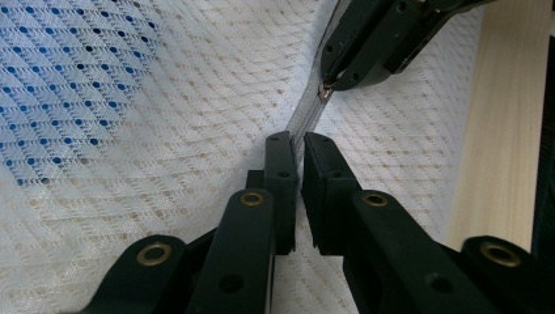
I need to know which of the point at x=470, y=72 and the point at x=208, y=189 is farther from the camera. The point at x=470, y=72.
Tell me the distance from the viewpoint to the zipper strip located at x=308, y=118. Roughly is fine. 11 centimeters.
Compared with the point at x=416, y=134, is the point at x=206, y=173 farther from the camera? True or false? False.
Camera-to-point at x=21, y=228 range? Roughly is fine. 9 centimeters.
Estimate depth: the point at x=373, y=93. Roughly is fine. 13 centimeters.
